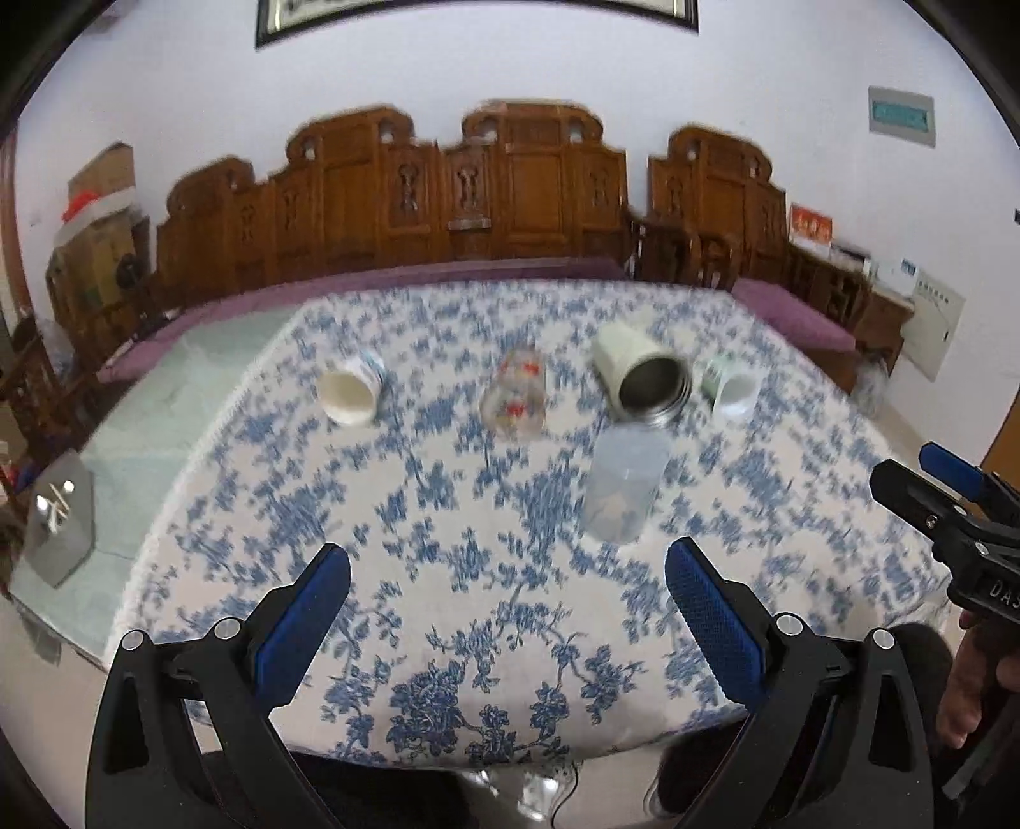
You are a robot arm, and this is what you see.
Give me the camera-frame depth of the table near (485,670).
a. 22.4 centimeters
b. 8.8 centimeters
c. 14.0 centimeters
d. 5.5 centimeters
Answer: a
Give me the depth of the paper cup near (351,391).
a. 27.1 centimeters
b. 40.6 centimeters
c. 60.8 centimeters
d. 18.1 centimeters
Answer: b
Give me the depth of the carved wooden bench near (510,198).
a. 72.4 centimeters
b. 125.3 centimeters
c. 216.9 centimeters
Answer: b
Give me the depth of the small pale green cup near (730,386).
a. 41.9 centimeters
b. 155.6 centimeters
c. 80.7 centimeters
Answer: a
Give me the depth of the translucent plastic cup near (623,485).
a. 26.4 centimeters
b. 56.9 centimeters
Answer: a
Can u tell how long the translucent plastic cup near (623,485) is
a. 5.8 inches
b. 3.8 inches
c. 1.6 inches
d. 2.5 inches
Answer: b
